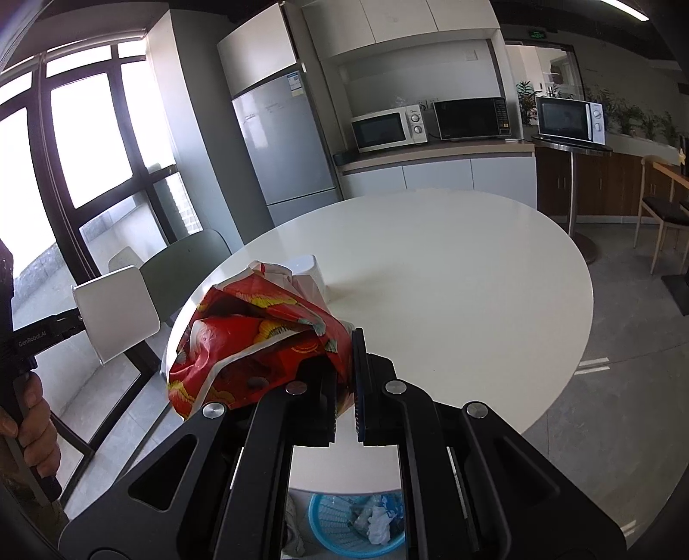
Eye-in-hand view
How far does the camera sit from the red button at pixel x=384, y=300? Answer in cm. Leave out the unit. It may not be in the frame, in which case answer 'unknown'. unknown
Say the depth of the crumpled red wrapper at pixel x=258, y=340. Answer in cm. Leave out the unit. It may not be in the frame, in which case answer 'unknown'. 8.6
